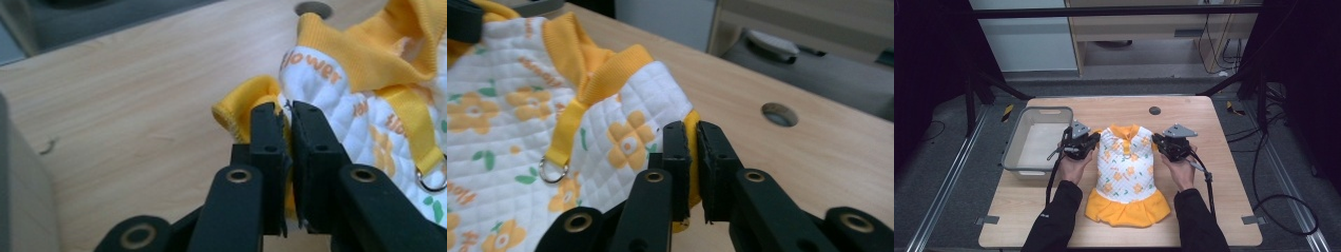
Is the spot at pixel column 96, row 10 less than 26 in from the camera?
No
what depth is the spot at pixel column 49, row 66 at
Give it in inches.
13.2
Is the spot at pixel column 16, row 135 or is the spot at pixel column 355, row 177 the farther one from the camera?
spot at pixel column 16, row 135
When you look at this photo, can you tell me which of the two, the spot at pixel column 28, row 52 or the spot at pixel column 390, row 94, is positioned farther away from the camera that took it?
spot at pixel column 28, row 52
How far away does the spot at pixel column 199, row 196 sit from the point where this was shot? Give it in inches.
8.8
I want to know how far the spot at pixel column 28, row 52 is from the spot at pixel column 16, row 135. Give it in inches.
47.5
